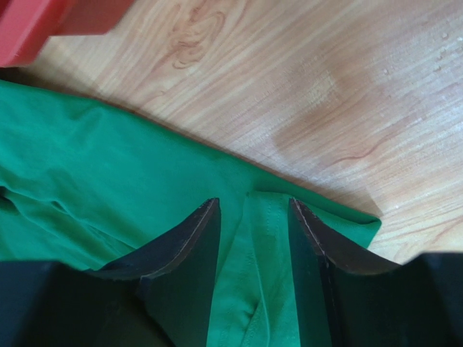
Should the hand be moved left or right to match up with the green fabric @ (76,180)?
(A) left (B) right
(A) left
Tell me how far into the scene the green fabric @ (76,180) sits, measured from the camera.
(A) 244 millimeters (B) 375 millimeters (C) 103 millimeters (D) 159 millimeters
(A) 244 millimeters
